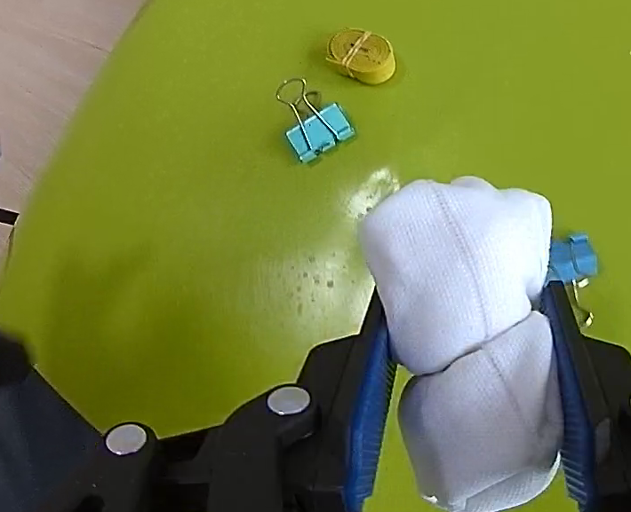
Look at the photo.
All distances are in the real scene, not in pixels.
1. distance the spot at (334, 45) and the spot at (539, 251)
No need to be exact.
0.16 m.
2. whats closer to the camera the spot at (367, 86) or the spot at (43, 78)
The spot at (367, 86).
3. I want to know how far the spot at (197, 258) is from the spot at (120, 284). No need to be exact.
0.05 m.
